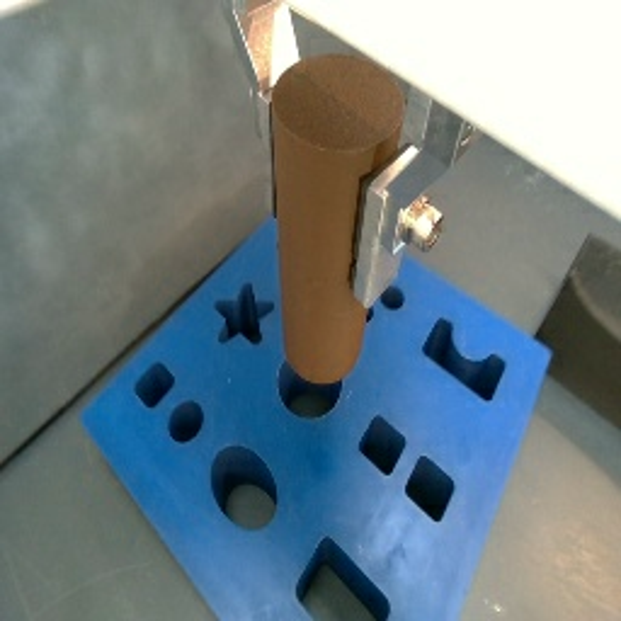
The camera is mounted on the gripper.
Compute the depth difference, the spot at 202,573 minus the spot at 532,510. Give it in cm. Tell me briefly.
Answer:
Just about -6.0cm.
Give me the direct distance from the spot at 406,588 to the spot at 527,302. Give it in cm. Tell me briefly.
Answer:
Best guess: 24.5cm.
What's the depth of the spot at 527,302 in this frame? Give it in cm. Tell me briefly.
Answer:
34.7cm, roughly.
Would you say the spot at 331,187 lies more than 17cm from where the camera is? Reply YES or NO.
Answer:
NO
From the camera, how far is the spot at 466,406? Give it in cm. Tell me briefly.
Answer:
It's 24.3cm away.
